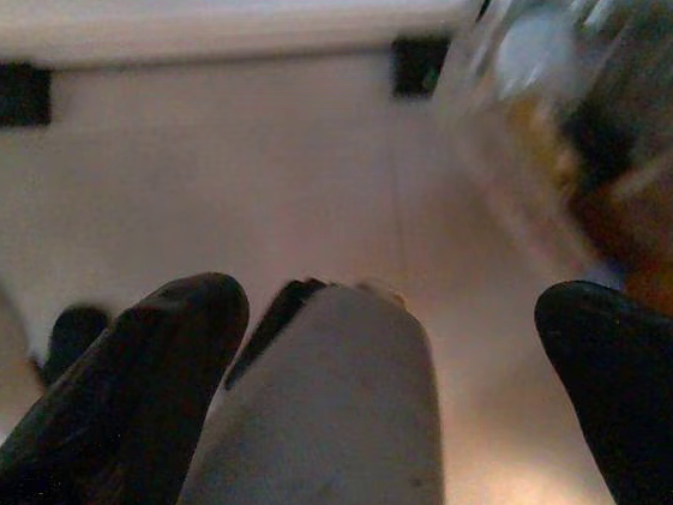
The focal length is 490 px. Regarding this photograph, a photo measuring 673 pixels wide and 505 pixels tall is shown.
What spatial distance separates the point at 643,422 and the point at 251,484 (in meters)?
0.066

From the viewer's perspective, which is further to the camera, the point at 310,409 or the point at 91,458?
the point at 310,409

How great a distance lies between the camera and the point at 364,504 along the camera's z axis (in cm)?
9.7

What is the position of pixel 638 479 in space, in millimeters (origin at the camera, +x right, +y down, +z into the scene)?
(45, 33, 71)

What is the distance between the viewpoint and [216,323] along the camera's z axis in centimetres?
9.0

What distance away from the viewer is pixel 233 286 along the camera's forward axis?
0.103 meters

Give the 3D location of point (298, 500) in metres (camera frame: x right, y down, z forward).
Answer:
(-0.007, 0.045, 0.089)

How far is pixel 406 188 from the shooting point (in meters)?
0.541

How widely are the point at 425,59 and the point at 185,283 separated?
0.513 meters

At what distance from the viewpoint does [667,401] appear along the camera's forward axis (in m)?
0.066

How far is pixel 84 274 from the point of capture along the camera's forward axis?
0.531 metres

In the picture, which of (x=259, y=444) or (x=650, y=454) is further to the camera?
(x=259, y=444)

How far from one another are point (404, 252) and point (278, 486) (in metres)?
0.455

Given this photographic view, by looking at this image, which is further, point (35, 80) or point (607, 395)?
point (35, 80)

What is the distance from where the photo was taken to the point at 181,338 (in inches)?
2.92

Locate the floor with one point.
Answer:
(268, 167)

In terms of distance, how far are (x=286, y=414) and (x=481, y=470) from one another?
46.5 centimetres

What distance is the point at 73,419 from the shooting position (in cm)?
5.8
